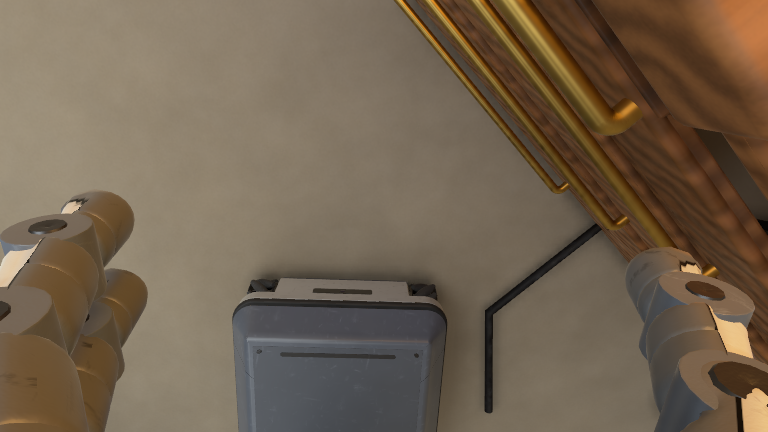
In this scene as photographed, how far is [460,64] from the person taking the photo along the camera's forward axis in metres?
1.06

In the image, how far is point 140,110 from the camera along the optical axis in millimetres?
1075

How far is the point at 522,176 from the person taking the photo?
3.767ft

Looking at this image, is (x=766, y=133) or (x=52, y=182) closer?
(x=766, y=133)

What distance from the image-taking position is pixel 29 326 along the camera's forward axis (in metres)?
0.07

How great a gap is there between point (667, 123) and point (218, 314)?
1.13m

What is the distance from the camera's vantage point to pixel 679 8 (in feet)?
0.64

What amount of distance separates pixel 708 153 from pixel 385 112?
73.9cm

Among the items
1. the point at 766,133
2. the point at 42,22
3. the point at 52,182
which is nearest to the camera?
the point at 766,133

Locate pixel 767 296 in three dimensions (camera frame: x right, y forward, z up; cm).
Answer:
(41.4, 50.1, -8.7)

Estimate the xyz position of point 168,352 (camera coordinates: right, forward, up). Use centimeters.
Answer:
(-59.0, 126.9, -37.4)

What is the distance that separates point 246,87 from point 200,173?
0.24 m

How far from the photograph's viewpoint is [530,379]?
4.359 ft

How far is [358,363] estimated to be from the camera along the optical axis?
99.4cm

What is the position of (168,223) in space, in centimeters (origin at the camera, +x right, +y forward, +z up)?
(-53.9, 115.9, -1.9)

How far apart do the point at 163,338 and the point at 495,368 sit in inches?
36.24

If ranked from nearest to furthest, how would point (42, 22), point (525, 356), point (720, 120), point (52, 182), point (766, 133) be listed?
point (766, 133) < point (720, 120) < point (42, 22) < point (52, 182) < point (525, 356)

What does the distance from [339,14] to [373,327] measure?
0.69 metres

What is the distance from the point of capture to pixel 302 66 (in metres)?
1.06

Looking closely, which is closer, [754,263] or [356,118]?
[754,263]

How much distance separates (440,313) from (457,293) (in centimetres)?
20.1

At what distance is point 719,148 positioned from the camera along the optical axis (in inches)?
44.92

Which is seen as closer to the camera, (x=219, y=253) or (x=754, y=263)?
(x=754, y=263)
